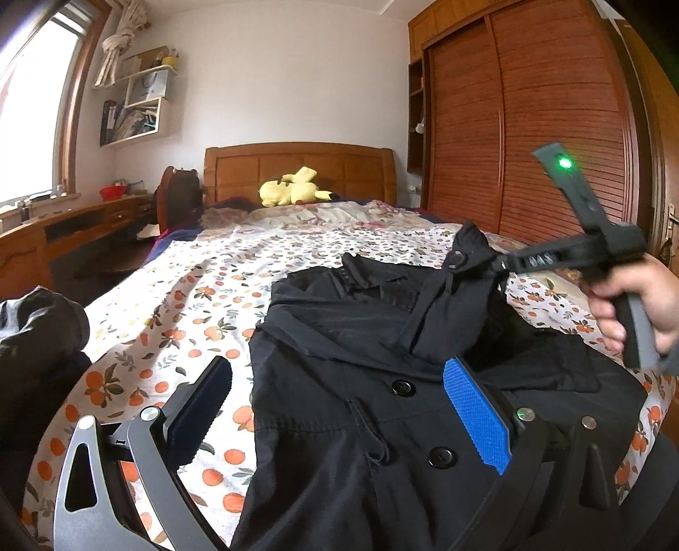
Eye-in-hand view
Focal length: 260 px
sensor-to-point at 242,463 distance: 17.8 cm
estimated depth of the point at 382,171: 195.3 cm
the point at 315,213 depth value: 153.9 cm
straight-line distance the point at 495,159 to the point at 382,171: 104.1 cm
greater camera distance (the point at 223,426, the point at 495,159): The point at 495,159
the point at 473,463 z distance from camera: 16.3 cm
the point at 518,469 camera distance: 4.1 cm
3D dist the point at 518,469 to the point at 223,426: 25.8 cm
